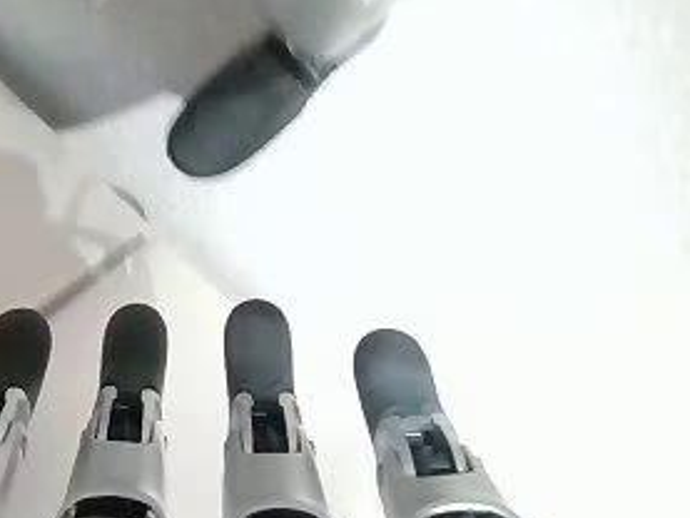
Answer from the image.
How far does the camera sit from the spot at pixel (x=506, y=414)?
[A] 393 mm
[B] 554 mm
[B] 554 mm
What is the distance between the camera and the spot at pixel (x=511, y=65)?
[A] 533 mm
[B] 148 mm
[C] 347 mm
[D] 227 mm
[A] 533 mm
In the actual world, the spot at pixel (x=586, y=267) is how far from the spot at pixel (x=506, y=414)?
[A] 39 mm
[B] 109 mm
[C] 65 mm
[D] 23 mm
[B] 109 mm
